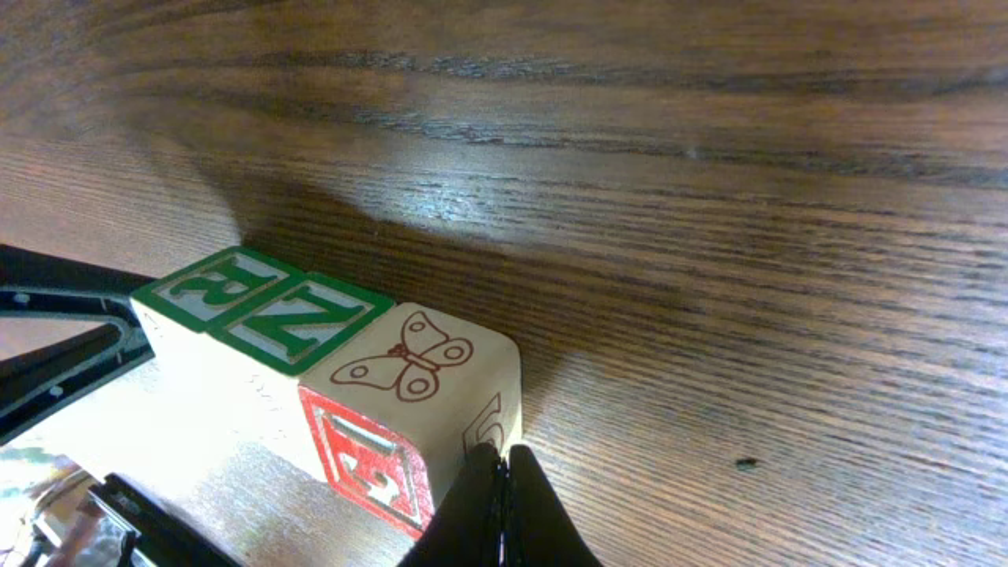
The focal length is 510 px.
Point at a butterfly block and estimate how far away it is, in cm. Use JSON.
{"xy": [411, 396], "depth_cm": 8.8}
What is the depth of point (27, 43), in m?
0.152
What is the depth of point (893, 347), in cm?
6.5
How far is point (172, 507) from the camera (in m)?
0.383
